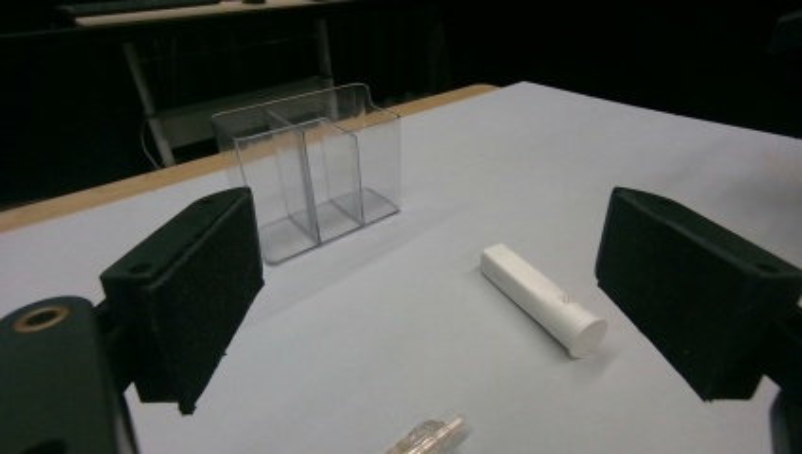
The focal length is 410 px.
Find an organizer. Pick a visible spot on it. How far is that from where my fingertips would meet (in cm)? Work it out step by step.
Where the fingertips would meet: at (419, 209), depth ≈ 10.8 cm
Organizer: at (311, 146), depth ≈ 28.7 cm
Ahead = object depth - fingertip depth = 28.7 - 10.8 = 17.9 cm
Right of the fingertips ≈ -6.8 cm
Down from the fingertips ≈ -5.2 cm
Total distance = √(ahead² + right² + down²) = √(17.9² + (-6.8)² + (-5.2)²) = 19.8 cm
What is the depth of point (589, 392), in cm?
21.5
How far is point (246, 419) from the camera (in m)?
0.208
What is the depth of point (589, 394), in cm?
21.4
